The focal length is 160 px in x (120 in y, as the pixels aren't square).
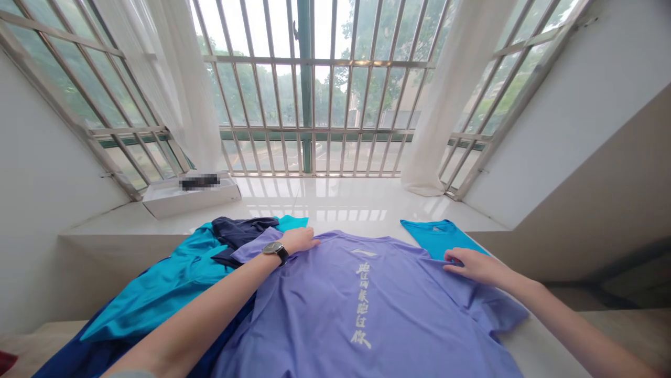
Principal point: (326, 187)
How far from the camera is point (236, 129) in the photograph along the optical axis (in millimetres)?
1020

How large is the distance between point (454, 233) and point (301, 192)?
1.053 metres

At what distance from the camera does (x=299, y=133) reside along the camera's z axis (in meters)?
1.057

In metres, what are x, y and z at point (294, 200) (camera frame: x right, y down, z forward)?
(-0.282, 0.146, 1.421)

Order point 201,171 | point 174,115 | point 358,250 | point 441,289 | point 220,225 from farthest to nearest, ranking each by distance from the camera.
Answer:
point 201,171 > point 174,115 > point 220,225 > point 358,250 > point 441,289

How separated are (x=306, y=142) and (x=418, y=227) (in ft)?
3.094

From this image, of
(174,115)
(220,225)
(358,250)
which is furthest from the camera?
(174,115)

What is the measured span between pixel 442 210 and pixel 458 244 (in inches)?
22.87

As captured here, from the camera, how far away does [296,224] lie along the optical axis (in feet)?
1.879

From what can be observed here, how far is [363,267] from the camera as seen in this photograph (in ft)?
1.373

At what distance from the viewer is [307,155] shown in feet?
3.861

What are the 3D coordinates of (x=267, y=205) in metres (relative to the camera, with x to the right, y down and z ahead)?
(-0.560, 0.218, 1.522)

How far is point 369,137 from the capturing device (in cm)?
104.5

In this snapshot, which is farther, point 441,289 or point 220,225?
point 220,225

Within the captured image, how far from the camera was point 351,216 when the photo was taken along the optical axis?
1524 mm

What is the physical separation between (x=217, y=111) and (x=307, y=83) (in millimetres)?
534

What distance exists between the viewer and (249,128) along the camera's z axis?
3.310ft

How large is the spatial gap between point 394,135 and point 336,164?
1.475ft

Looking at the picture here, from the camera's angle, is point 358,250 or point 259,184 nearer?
point 358,250

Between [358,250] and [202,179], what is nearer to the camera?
[358,250]

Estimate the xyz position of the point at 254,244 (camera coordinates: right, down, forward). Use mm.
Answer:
(-184, 186, 410)

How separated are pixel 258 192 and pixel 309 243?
110.4cm

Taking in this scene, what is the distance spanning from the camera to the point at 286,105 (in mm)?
1013
